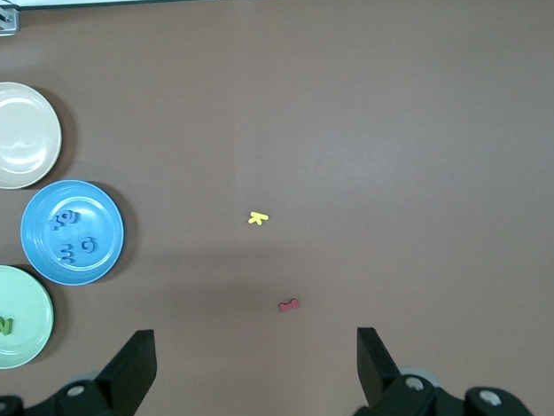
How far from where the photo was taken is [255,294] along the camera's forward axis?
650 millimetres

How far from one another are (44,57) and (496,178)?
0.88 meters

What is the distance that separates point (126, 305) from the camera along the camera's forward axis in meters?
0.66

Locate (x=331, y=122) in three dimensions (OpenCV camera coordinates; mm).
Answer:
(100, -157, 632)

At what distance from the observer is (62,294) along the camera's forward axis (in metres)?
0.67

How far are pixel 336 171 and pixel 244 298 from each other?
0.29 metres

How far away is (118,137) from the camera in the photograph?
0.65 m

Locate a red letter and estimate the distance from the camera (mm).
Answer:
[290, 305], 642 mm

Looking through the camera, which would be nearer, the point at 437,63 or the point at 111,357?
the point at 437,63

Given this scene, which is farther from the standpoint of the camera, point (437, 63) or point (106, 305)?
point (106, 305)

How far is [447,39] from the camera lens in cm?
61.7

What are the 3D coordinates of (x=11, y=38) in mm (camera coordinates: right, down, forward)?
(-508, -325, 657)

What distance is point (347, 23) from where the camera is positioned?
62.5 centimetres

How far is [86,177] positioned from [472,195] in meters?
0.73

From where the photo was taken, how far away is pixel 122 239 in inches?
24.99

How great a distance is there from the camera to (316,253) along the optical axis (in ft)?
2.10

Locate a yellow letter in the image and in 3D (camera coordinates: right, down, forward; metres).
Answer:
(257, 218), at (-0.036, 0.020, 0.640)

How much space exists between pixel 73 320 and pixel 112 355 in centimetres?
10.3
